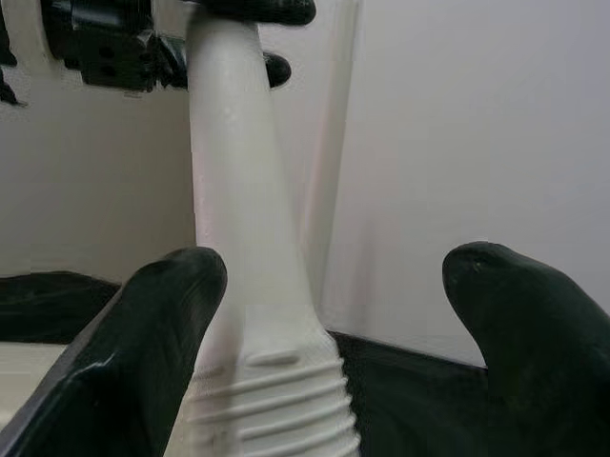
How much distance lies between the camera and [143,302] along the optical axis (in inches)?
2.61

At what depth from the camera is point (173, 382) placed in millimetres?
68

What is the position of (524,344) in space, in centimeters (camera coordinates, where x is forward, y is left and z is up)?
(7.1, -4.1, -2.4)

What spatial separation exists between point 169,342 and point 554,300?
2.66 inches

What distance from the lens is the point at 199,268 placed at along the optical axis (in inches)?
3.39

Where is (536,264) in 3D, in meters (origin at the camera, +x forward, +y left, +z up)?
(0.074, -0.045, -0.009)

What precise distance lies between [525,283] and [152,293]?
7.0 cm

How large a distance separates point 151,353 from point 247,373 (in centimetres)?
7.2

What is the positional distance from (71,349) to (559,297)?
3.21 inches

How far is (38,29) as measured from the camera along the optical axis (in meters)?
0.156

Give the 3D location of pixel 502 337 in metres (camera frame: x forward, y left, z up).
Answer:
(0.077, -0.040, -0.024)

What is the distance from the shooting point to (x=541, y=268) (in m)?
0.072

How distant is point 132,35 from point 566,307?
184 mm

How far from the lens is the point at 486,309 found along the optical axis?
8.3cm

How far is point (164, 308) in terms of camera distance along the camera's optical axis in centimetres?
6.8

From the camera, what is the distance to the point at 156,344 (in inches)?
2.47

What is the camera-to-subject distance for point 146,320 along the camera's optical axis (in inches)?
2.48
